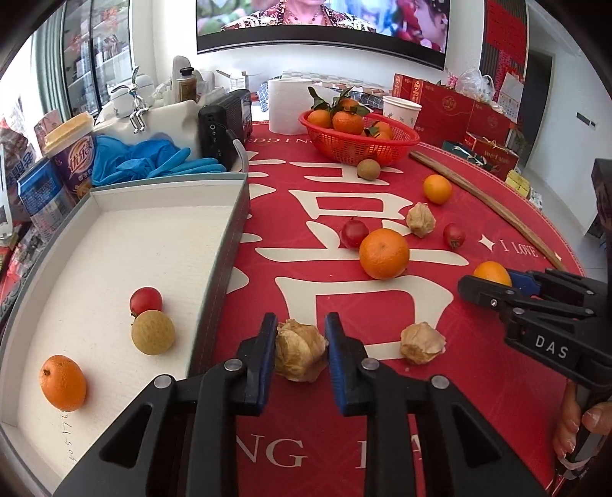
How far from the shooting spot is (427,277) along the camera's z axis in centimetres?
16.6

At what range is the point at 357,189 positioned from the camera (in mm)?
247

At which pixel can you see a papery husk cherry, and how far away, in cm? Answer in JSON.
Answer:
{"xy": [299, 354], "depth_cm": 9.7}

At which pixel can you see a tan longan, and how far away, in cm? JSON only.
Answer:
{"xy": [153, 332], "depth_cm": 10.6}

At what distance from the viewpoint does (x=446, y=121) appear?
103.1cm

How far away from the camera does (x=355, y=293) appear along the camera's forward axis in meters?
0.157

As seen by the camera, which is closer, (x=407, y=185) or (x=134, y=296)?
(x=134, y=296)

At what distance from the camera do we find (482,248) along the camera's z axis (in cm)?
19.2

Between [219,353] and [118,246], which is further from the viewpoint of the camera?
[118,246]

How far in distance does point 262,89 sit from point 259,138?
51.46 inches

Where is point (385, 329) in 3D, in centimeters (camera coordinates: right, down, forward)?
(5.4, 4.3, 13.9)

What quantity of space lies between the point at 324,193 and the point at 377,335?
0.515ft

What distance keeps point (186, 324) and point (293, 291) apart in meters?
0.075

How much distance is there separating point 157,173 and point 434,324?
11.36 inches

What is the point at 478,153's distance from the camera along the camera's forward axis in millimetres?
1009

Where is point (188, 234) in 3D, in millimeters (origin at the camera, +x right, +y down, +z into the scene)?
(-97, -24, 187)

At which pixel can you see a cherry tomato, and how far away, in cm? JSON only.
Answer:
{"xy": [145, 301], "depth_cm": 12.1}

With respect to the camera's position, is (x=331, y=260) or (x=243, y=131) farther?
(x=243, y=131)

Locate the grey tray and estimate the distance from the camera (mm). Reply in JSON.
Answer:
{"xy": [226, 229], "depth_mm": 142}

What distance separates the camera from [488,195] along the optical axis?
0.907 ft

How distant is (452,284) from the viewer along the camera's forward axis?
16.2 cm
